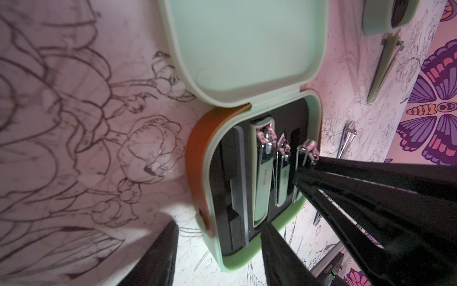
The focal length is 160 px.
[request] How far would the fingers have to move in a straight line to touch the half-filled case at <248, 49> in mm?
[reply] 94 millimeters
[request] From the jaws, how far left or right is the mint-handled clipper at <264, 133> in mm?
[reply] Right 25 millimeters
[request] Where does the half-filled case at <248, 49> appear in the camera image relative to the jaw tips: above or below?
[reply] Above
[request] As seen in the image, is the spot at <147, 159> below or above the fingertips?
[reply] Above
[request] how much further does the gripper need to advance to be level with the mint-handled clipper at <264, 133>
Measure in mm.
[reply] 21 millimeters
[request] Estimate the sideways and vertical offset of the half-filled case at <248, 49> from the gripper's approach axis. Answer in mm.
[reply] Right 13 millimeters, up 90 millimeters
